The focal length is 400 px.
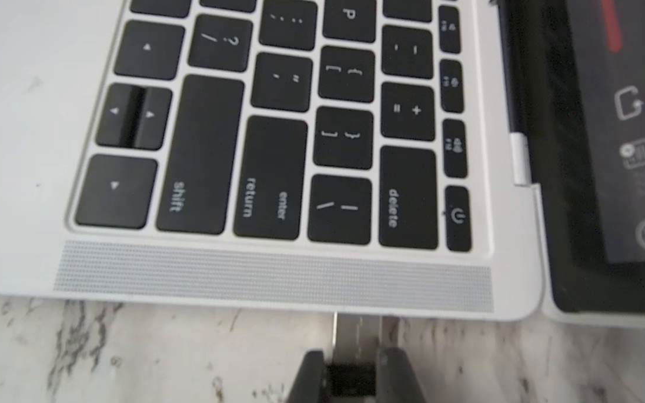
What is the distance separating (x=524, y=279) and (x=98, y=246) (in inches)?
4.17

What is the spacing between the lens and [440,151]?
11.1cm

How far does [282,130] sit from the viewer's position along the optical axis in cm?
10.8

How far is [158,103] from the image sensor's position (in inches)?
4.18

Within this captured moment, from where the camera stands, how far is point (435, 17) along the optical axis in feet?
0.393

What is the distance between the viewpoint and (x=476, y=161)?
0.364 feet

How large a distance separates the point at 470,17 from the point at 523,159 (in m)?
0.047

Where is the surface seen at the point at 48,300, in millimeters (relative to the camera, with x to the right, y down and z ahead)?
(-66, 21, 102)

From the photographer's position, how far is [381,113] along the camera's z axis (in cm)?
11.1

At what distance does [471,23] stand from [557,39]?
2.6 cm

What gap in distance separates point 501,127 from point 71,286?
0.118 m

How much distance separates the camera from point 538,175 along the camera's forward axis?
10.9 centimetres

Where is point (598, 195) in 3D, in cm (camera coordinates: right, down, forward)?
(6.8, -0.2, 9.3)

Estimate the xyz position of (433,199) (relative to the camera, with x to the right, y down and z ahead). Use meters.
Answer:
(0.031, -0.001, 0.107)

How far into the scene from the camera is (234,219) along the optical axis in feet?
0.334

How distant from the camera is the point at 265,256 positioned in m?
0.101

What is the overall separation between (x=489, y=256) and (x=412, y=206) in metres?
0.024

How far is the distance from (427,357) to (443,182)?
0.142 ft
